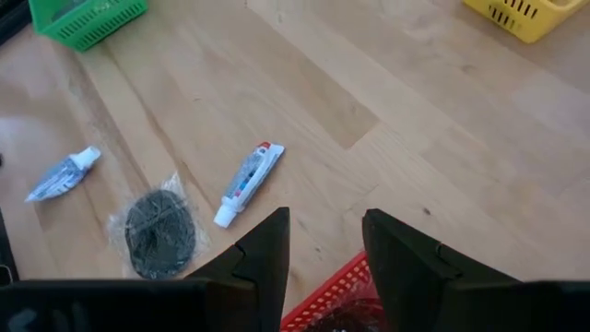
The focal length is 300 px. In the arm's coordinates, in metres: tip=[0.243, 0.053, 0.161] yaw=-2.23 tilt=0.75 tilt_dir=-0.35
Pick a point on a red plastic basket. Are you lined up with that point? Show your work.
Red plastic basket: at (348, 286)
Going straight down, the gripper lands at: (363, 254)
Error right in the picture ~ -0.011 m
Error up in the picture ~ -0.025 m
Picture right, in the arm's axes = (cos(yaw), sin(yaw)) = (cos(-2.23), sin(-2.23)) = (-0.612, -0.790)
Picture up, in the arm's axes = (-sin(yaw), cos(yaw)) = (0.790, -0.612)
Move = error right * picture right + error up * picture up = -0.011 * (-0.612, -0.790) + (-0.025) * (0.790, -0.612) = (-0.013, 0.024) m
Target = tip + move = (0.243, 0.053) + (-0.013, 0.024) = (0.230, 0.077) m
Length of the move = sqrt((-0.013)**2 + 0.024**2) = 0.027 m
Lined up (within 0.02 m)? 0.027 >= 0.02, so no
